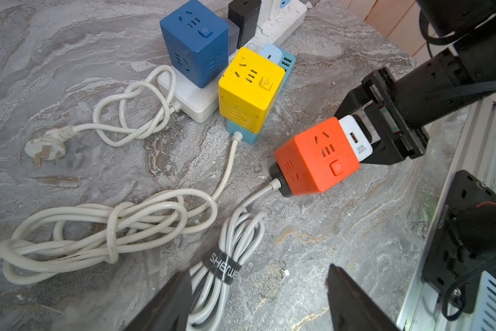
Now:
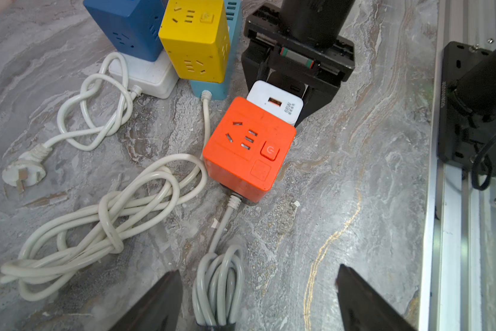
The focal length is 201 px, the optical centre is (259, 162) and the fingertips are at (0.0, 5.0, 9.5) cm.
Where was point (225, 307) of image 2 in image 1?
out of view
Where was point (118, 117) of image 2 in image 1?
[151, 126]
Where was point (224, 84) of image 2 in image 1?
[257, 134]
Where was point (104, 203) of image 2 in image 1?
[116, 213]
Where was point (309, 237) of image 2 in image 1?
[288, 309]
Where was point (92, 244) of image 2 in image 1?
[89, 248]
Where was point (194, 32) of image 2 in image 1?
[250, 93]
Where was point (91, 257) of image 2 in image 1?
[84, 262]
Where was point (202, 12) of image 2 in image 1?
[263, 77]
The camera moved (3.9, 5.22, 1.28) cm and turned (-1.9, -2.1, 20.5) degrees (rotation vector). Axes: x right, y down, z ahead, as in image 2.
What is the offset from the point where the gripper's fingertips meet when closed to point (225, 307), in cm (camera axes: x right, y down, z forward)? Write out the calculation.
Match in image 1: out of view, so can't triangulate
Depth by eye: about 18.4 cm
Right of the camera: about -3.1 cm
Down from the camera: about 12.5 cm
Offset = (right, down, depth) - fingertips = (-3.1, 12.5, 18.4) - (0.0, 5.0, 9.5) = (-3.1, 7.5, 8.9) cm
Is that point where the fingertips would close? no
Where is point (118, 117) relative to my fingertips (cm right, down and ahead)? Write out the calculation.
Match in image 1: (151, 126)
Lens distortion: small
Corrected for the turn = (151, 126) rotated by (1.9, 2.1, -20.5) degrees = (153, 158)
Parallax in y = 158 - 117 = 41 px
Pixels from centre = 158 - 162 = -4 px
Depth = (focal length * move down - pixels from centre * move ahead) / parallax = (201 * 5.22 - (-4) * 1.28) / 41 = (1049.22 - (-5.12)) / 41 = 1054.34 / 41 = 25.7 cm
Right of the camera: about -18.1 cm
Down from the camera: about -5.5 cm
Offset = (right, down, depth) - fingertips = (-18.1, -5.5, 25.7) - (0.0, 5.0, 9.5) = (-18.1, -10.5, 16.2) cm
Is that point where the fingertips would close? no
